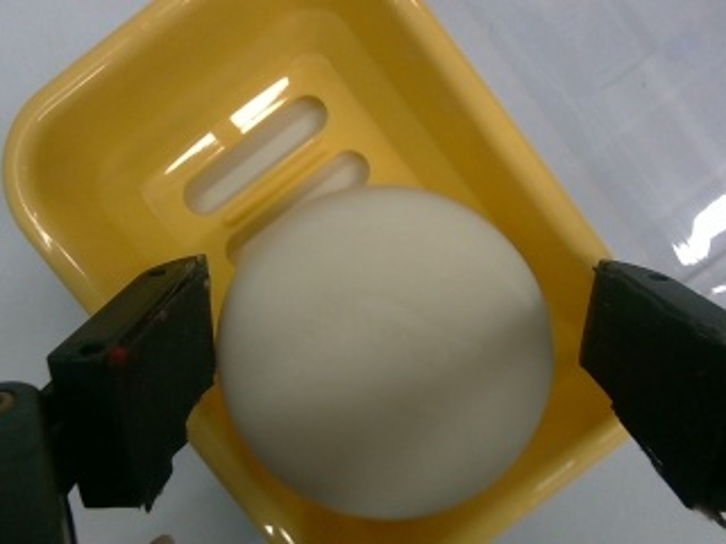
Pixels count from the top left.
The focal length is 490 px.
does the surface at 302,155 sit further than 0.075 m away from the lens

yes

what is distance of the surface at 41,21 to the camera
Roughly is fine.

0.13 m

From the camera, how far is the surface at 595,39? Roughly is fine.

0.13 m

What's the distance from my viewpoint to the surface at 375,157? Roughly is fine.

0.13 m

Estimate how far from the lens the surface at 661,87 is. Roughly is fine.

0.13 m

What's the distance from my viewpoint to the surface at 26,352? Roughly is fine.

0.14 m

